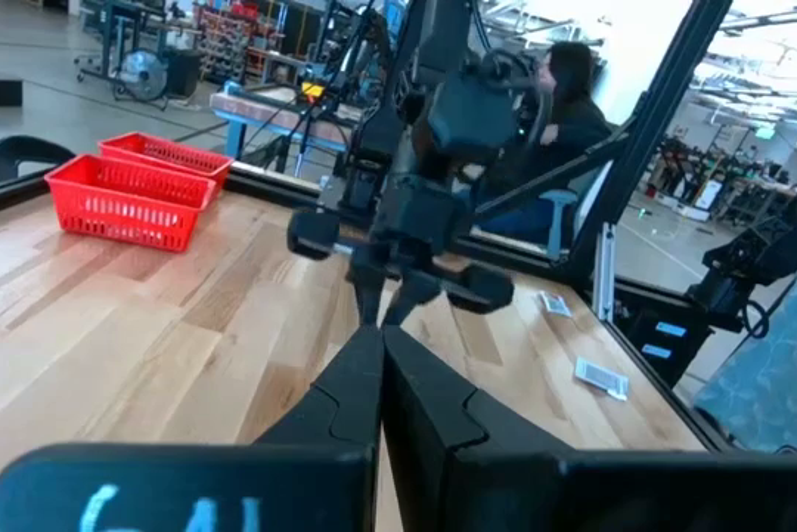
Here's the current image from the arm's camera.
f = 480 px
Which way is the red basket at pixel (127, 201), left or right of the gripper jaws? left
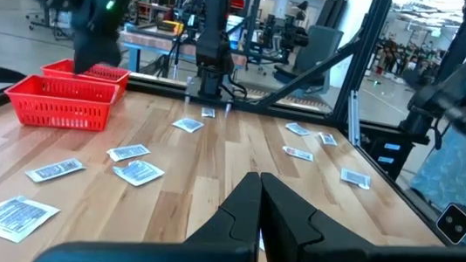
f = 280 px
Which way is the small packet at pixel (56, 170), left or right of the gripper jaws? left
